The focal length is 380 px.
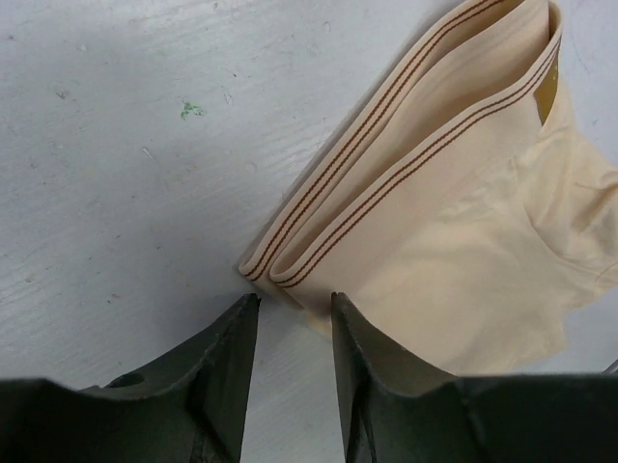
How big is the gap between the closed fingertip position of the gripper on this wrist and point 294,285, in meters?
0.005

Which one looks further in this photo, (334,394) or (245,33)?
(334,394)

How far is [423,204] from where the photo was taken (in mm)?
160

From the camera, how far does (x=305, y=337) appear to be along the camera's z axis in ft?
0.561

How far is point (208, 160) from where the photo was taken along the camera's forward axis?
12.3 centimetres

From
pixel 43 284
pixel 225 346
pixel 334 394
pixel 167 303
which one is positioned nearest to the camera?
pixel 225 346

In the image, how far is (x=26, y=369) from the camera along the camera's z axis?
0.393 ft

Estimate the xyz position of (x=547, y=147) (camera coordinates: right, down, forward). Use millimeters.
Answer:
(123, -46, 197)

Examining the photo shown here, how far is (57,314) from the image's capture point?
11.8 centimetres

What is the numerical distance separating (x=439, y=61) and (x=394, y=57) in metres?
0.018

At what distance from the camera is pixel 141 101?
0.356ft

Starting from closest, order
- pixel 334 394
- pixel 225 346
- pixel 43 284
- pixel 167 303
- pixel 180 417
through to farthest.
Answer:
1. pixel 180 417
2. pixel 225 346
3. pixel 43 284
4. pixel 167 303
5. pixel 334 394

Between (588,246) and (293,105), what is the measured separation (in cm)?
23.7

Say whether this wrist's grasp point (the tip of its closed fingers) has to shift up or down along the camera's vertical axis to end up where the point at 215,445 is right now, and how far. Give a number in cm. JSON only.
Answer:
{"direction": "down", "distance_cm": 2.2}

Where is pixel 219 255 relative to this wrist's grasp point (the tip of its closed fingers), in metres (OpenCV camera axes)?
(-0.027, -0.017, -0.011)

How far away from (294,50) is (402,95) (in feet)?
0.153

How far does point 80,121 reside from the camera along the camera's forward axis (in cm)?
10.3

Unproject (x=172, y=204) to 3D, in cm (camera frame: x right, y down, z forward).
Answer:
(-4.7, -1.0, 12.3)

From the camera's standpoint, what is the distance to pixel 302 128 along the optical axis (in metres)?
0.135

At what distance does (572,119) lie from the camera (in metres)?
0.204

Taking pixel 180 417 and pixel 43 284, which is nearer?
pixel 180 417

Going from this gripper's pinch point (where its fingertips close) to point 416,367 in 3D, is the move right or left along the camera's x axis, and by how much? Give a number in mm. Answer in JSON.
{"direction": "right", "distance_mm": 29}

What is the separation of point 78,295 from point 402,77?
0.454ft

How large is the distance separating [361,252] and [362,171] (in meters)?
0.033

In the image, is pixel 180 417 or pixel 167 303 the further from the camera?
pixel 167 303

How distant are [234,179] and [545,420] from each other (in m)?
0.114

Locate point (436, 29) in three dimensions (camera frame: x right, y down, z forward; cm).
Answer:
(4.8, -8.0, 14.6)
